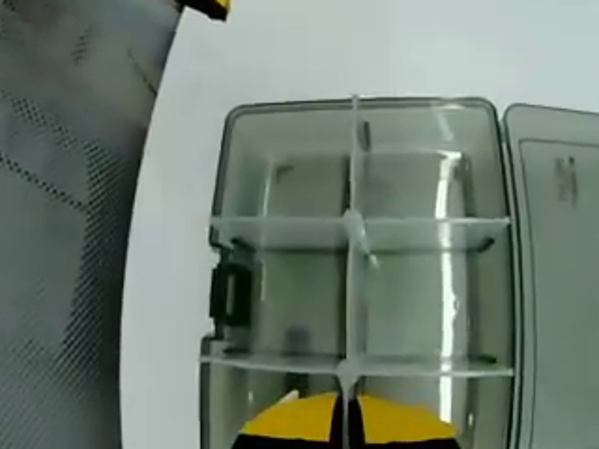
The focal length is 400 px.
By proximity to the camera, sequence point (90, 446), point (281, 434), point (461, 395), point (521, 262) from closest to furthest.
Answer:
1. point (281, 434)
2. point (521, 262)
3. point (461, 395)
4. point (90, 446)

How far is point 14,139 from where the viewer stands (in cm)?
20.1

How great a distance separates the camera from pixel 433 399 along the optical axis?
0.159 metres

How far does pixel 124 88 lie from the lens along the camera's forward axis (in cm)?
25.1

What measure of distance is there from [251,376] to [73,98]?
207 millimetres

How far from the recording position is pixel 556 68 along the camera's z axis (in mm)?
184

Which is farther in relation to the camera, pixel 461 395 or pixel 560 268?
pixel 461 395

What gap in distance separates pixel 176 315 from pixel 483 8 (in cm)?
26.1

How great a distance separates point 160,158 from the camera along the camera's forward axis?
0.753ft

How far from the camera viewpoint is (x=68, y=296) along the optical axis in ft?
0.769

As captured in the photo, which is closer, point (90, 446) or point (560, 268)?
point (560, 268)

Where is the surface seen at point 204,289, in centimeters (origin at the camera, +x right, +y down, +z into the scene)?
(-5.0, 3.3, 20.1)

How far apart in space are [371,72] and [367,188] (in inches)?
2.83

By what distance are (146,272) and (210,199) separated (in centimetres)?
5.6

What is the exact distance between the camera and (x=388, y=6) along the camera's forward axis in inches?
8.72

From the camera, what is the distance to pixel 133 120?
0.262 metres

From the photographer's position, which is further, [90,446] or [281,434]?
[90,446]

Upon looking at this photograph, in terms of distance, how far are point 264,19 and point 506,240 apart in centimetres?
20.7

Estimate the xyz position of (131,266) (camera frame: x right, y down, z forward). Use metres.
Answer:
(-0.098, 0.024, 0.216)

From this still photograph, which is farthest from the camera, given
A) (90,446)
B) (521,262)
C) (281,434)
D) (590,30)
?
(90,446)

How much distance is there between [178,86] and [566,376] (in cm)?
26.8

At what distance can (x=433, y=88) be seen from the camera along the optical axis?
0.199 meters

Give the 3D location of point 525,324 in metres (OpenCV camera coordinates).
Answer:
(0.081, 0.037, 0.124)
